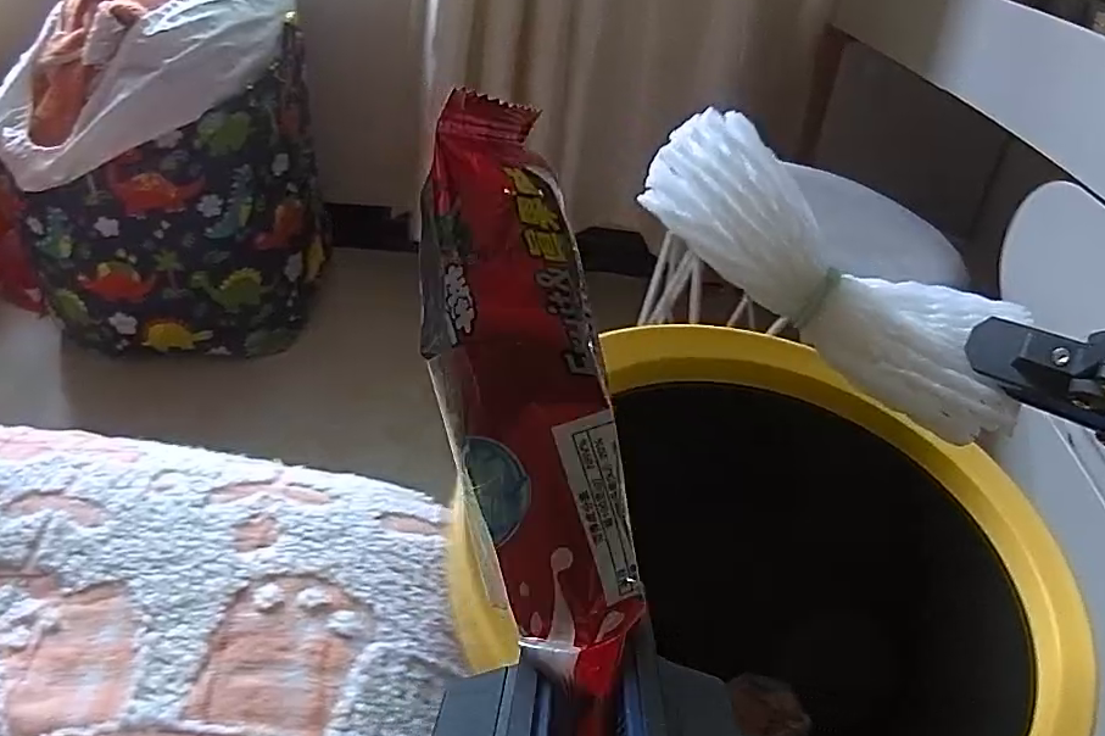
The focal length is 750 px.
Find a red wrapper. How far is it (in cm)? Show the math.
Position in the image: (506, 311)
Edges: (457, 462), (614, 428)
Size in pixels = sqrt((614 - 457)^2 + (462 - 428)^2) = 161 px
True size ≈ 2.2 cm
Distance from the camera = focal length * true size / size in pixels = 750 * 2.2 / 161 = 10.2 cm
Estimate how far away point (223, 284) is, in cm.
101.0
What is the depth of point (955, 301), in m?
0.223
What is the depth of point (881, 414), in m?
0.352
